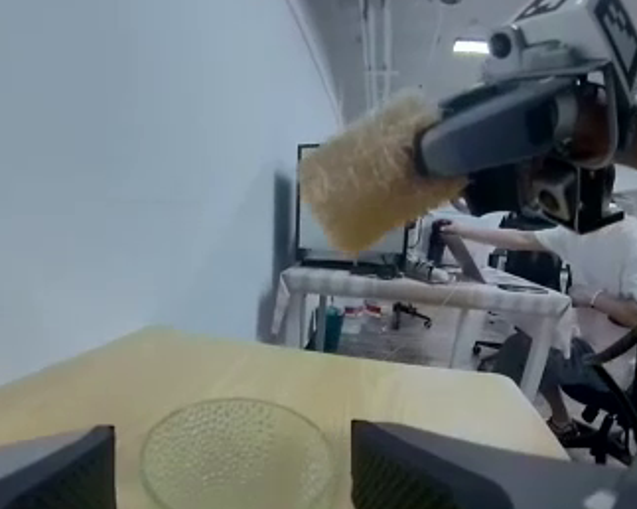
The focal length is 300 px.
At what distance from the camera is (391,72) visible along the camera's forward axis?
9.899ft

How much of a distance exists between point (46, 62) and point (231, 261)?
673 mm

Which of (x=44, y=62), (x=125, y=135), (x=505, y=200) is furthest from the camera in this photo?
(x=125, y=135)

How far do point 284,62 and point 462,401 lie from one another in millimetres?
1467

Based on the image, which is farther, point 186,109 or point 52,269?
point 186,109

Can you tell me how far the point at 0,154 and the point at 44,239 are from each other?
124mm

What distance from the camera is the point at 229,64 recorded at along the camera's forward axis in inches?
30.28

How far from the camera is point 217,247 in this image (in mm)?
768

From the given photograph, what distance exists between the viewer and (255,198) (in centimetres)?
101.0

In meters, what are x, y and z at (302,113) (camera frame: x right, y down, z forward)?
(-0.062, -0.794, 1.620)

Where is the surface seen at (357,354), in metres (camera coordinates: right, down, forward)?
(0.319, 0.748, 2.232)

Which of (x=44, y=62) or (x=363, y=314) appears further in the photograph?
(x=363, y=314)

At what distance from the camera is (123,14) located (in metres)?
0.37

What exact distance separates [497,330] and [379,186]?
3371 mm

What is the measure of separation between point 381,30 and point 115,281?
9.733 ft

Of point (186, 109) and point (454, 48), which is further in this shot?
point (454, 48)

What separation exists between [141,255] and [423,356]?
7.540 feet

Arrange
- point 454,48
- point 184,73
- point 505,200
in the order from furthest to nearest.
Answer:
1. point 454,48
2. point 184,73
3. point 505,200

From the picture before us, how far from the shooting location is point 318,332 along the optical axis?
6.915 feet

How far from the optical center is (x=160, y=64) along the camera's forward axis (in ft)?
1.59

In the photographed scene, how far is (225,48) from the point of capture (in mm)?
743

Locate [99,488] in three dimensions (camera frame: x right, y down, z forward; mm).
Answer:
(-53, 62, 49)

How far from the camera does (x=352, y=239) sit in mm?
157
